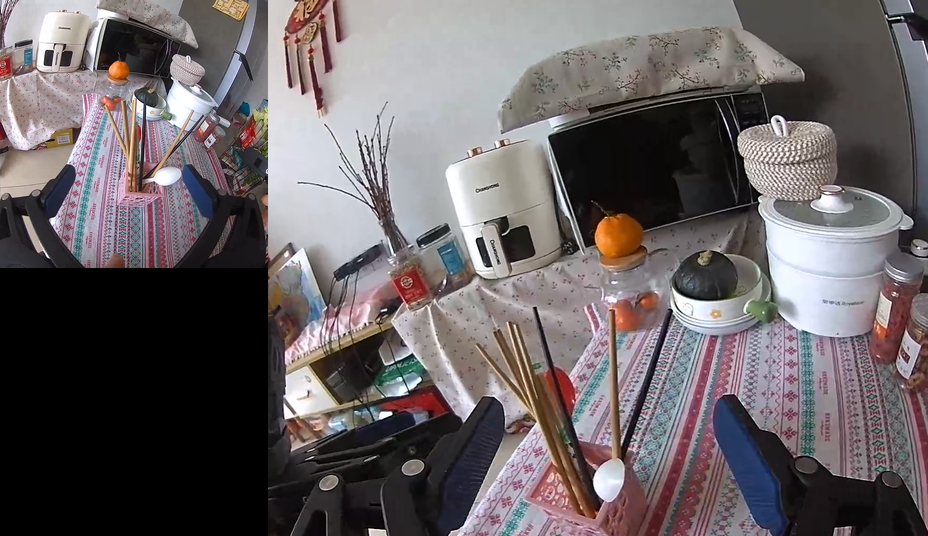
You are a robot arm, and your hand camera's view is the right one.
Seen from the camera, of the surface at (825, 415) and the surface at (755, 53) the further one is the surface at (755, 53).
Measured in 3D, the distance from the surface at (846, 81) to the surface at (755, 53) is 0.204 m.
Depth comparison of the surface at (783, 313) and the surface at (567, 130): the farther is the surface at (567, 130).
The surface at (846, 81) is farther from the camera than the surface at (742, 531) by 0.234 m.
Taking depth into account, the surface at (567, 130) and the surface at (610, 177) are 0.120 m apart.
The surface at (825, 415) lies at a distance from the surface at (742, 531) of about 0.173 m.
